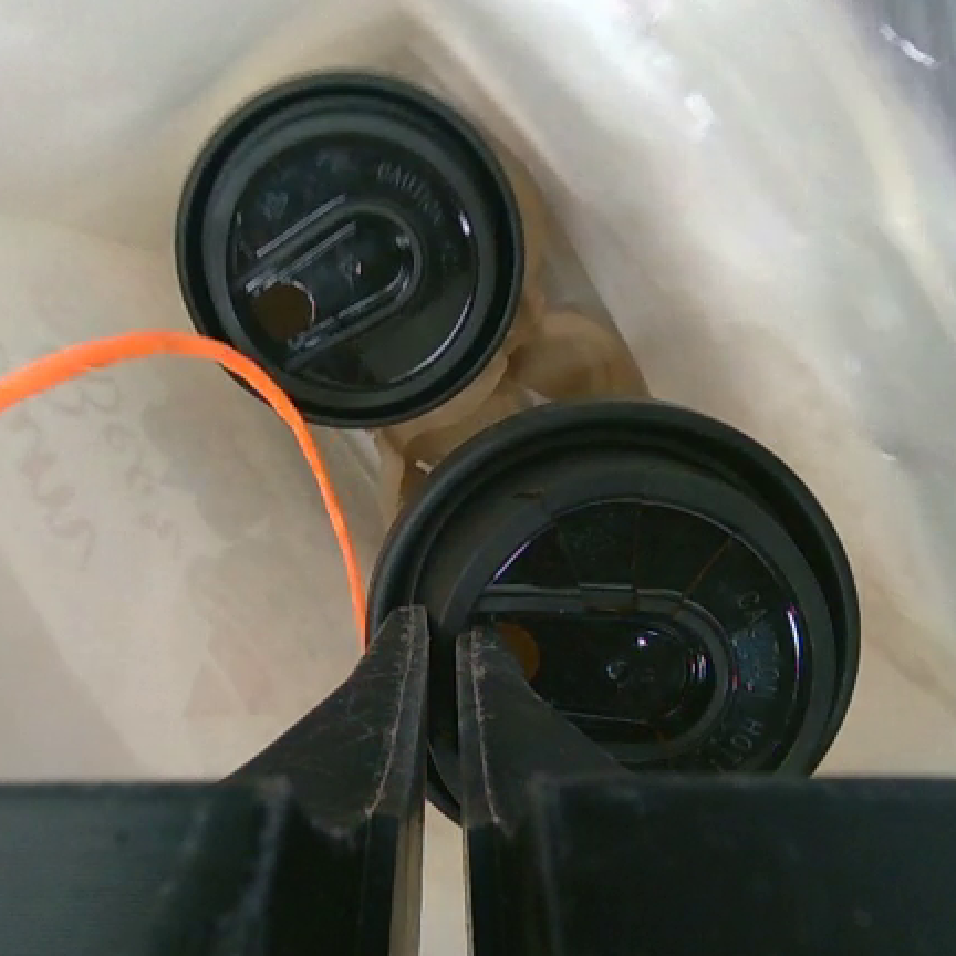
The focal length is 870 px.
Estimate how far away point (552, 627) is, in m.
0.141
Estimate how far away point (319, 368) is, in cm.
22.5
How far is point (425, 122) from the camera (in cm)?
20.7
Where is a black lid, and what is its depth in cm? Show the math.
Position in the image: (352, 233)
Edges: (217, 135), (491, 352)
Span in the image = sqrt((491 - 217)^2 + (352 - 135)^2) = 350 px
Real span ≈ 8.3 cm
Distance = focal length * real span / span in the image = 870 * 8.3 / 350 = 20.6 cm
